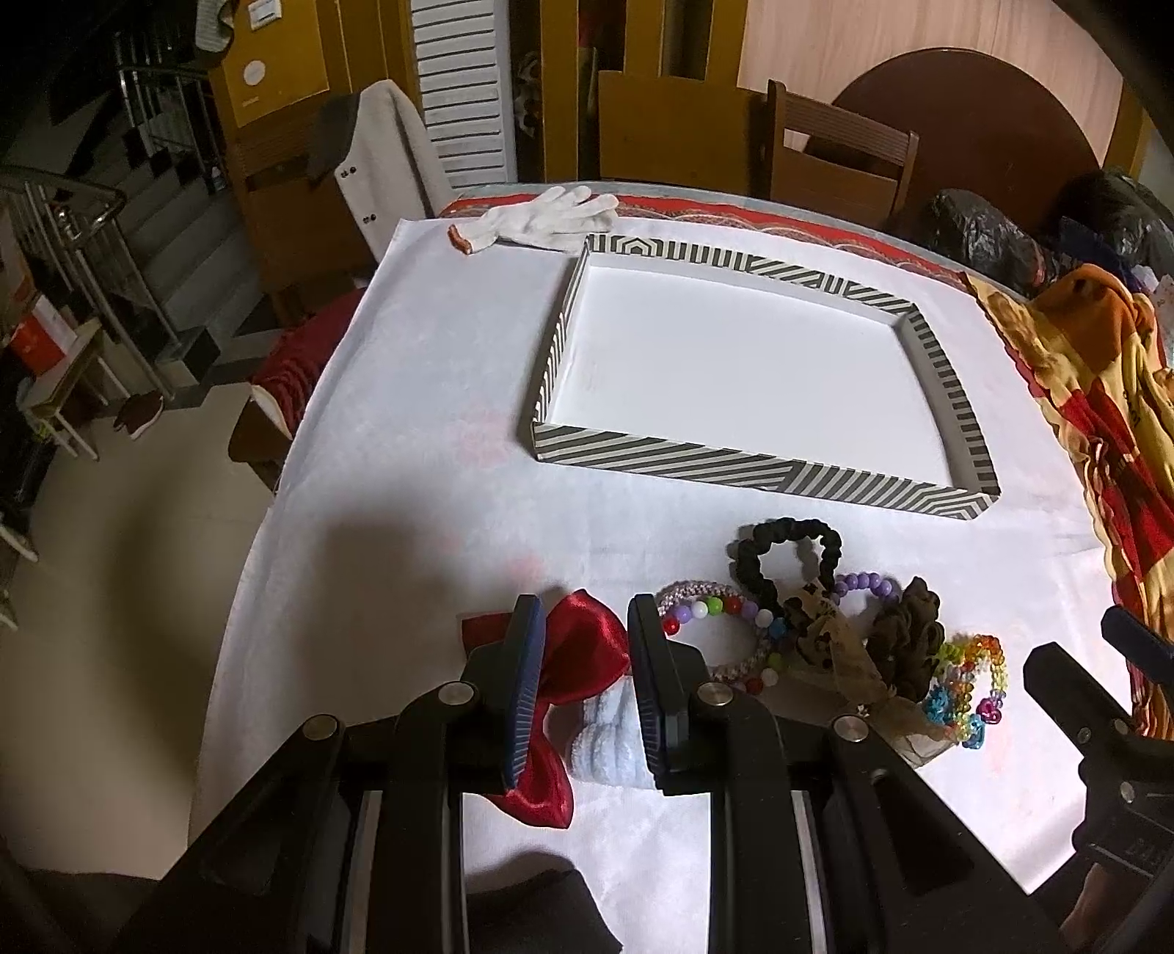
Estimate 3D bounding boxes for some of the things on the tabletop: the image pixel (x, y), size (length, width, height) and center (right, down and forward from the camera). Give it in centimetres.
- striped box lid: [976, 488]; [35.3, 19.7, 3.0]; [15.4, -7.0, 29.4] cm

